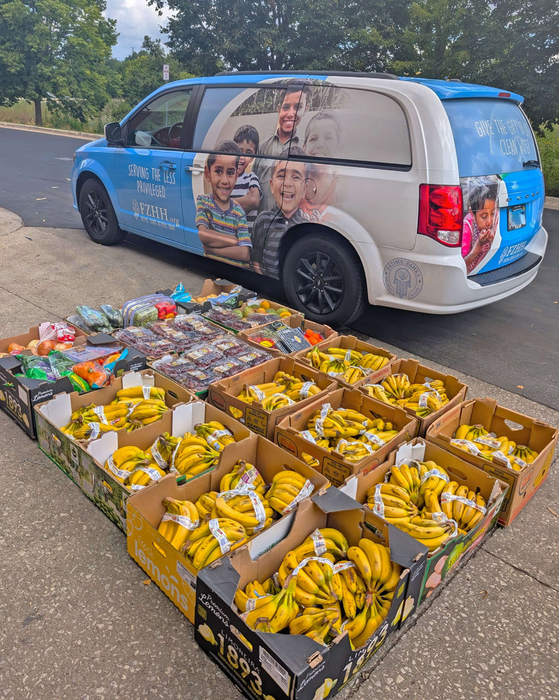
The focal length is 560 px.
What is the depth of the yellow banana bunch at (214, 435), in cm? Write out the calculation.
Endpoints: (195, 425), (224, 448)
Actual span ≈ 21.5 cm
Span in the image = √((224 − 195)² + (448 − 425)²) = 37 px
Distance = focal length × actual span / span in the image = 560 × 21.5 / 37 = 325.4 cm
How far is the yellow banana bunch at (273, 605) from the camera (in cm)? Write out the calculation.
Endpoints: (245, 622), (294, 595)
Actual span ≈ 21.7 cm
Span in the image = √((294 − 245)² + (622 − 595)²) = 56 px
Distance = focal length × actual span / span in the image = 560 × 21.7 / 56 = 217.0 cm
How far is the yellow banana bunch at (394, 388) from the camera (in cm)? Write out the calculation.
Endpoints: (381, 384), (410, 384)
Actual span ≈ 20.9 cm
Span in the image = 410 − 381 = 29 px
Distance = focal length × actual span / span in the image = 560 × 20.9 / 29 = 403.6 cm
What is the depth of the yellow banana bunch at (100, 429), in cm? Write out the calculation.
Endpoints: (73, 434), (123, 427)
Actual span ≈ 29.1 cm
Span in the image = √((123 − 73)² + (434 − 427)²) = 50 px
Distance = focal length × actual span / span in the image = 560 × 29.1 / 50 = 325.9 cm
